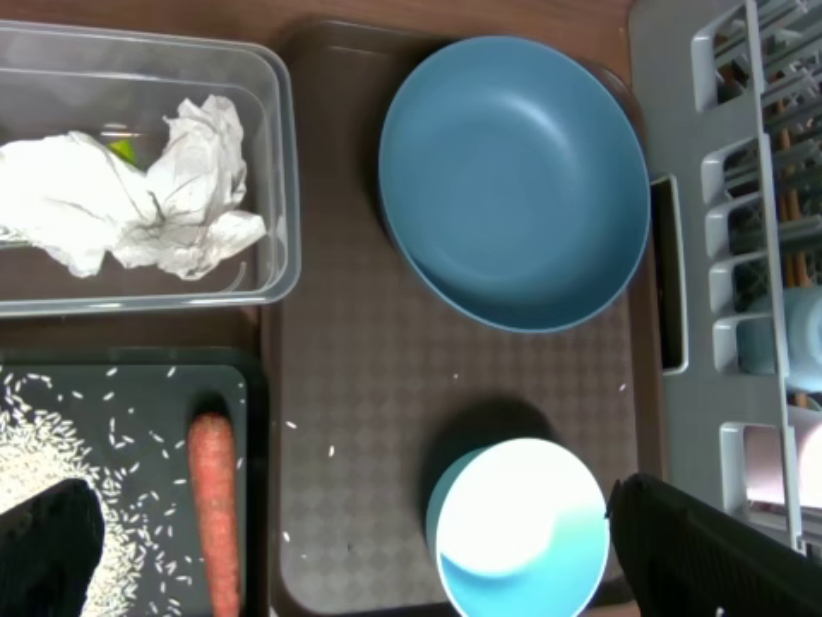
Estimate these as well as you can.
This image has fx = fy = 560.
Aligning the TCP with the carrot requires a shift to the left.
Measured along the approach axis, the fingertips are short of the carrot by 18.6 cm.
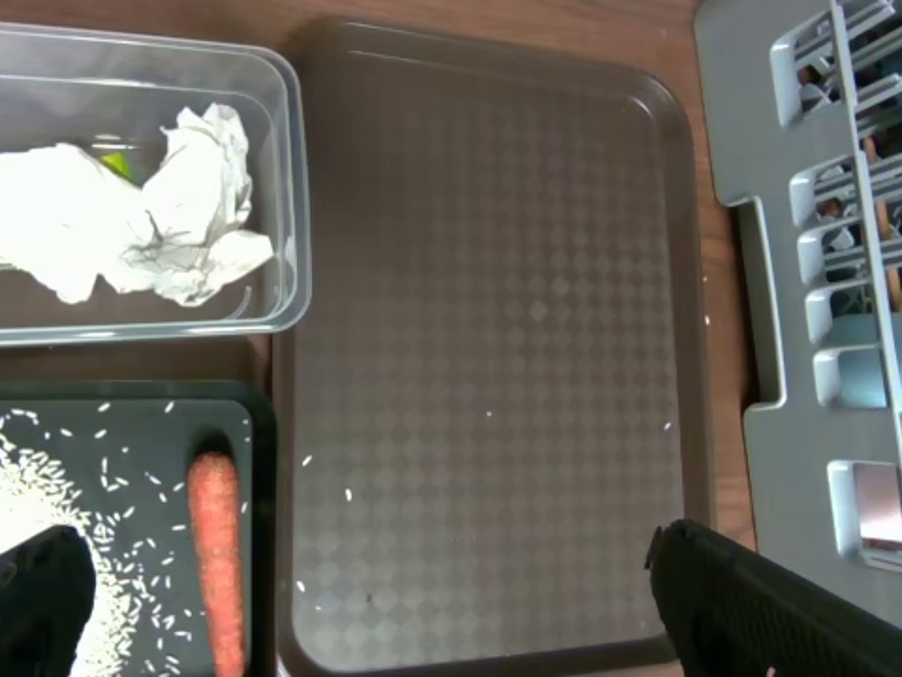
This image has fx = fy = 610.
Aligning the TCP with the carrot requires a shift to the left.
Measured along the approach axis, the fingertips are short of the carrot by 18.7 cm.
